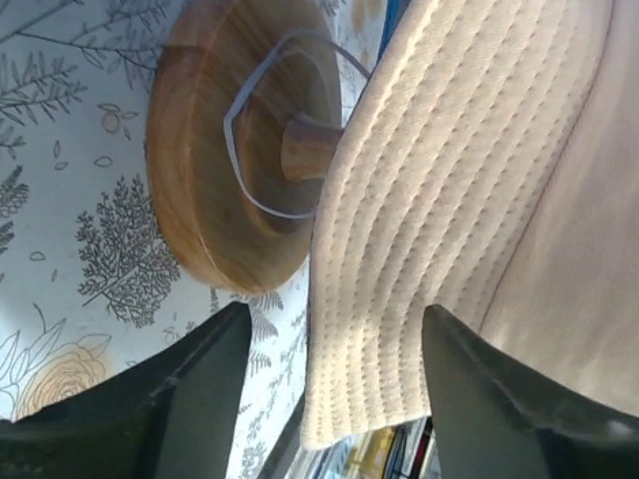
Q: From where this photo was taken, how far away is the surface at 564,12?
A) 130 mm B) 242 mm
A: A
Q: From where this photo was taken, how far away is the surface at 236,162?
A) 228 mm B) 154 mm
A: A
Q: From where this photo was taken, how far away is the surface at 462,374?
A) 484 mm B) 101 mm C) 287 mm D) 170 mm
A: B
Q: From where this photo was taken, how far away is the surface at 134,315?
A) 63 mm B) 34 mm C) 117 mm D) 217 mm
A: D
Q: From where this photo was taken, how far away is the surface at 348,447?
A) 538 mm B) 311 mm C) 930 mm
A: A
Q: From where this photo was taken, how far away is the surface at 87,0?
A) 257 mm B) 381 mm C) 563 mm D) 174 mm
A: D
